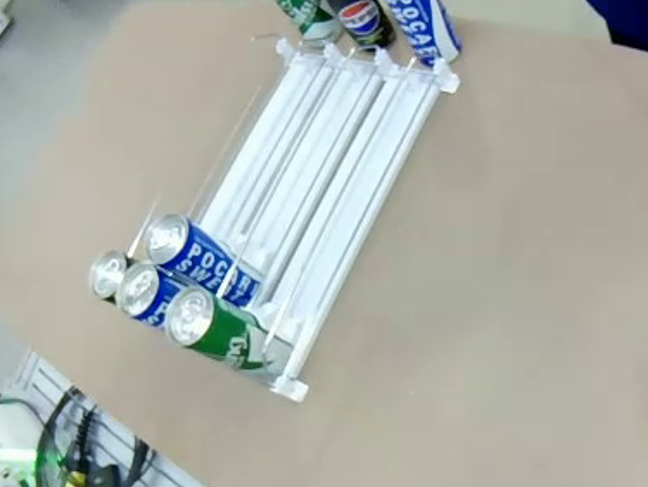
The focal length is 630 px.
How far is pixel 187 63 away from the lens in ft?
2.96

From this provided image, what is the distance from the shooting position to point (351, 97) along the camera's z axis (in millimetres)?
713

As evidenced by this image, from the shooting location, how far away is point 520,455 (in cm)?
48.2

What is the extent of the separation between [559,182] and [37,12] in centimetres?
379.7

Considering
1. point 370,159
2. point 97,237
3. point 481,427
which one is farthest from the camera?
point 97,237

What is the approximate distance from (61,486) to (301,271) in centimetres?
55.4

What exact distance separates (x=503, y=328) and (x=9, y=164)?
9.524 ft

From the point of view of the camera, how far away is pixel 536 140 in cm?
58.8

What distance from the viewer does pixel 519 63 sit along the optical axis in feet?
2.08

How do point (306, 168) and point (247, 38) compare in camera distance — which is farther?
point (247, 38)

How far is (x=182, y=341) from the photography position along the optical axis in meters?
0.51

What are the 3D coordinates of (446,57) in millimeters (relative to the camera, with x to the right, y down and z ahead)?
(130, -206, 666)

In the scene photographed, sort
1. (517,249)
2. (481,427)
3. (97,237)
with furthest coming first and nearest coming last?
1. (97,237)
2. (517,249)
3. (481,427)

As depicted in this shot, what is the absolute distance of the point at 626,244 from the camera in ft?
1.67

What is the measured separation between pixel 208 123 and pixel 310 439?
444mm

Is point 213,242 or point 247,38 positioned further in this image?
point 247,38

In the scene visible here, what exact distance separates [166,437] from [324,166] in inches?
13.52

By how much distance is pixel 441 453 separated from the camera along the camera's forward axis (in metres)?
0.51

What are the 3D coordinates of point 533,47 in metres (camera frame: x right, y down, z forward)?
(0.218, -0.216, 0.633)

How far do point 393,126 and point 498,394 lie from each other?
0.31 metres

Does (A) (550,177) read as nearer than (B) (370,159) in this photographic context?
Yes

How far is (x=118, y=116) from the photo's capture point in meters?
0.94

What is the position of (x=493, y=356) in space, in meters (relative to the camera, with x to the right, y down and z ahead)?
(0.146, 0.097, 0.526)
